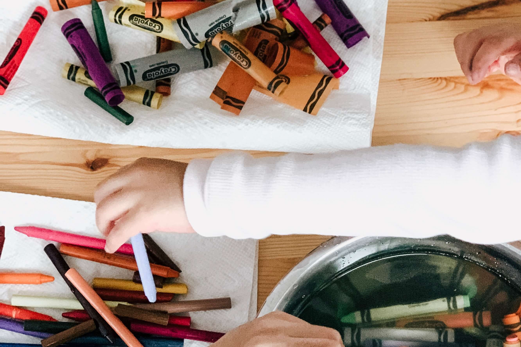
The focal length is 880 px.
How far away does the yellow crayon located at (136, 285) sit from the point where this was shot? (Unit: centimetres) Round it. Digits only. 63
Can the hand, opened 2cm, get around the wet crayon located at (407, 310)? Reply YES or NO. YES
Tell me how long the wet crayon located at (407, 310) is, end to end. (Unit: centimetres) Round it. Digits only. 9
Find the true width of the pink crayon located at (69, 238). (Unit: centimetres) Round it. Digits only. 1
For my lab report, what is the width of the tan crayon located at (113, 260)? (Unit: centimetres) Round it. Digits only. 1
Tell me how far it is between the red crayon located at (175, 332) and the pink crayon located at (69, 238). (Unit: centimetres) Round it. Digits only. 10
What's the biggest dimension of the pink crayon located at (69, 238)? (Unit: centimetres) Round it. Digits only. 9
